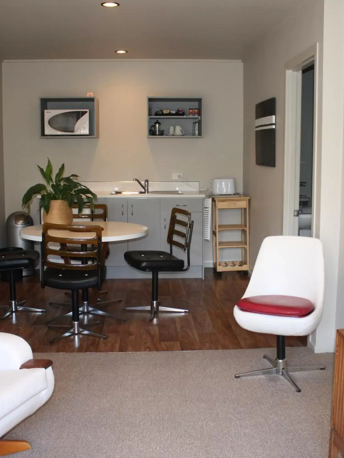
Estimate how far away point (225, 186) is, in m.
6.730
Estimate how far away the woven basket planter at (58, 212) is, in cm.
467.2
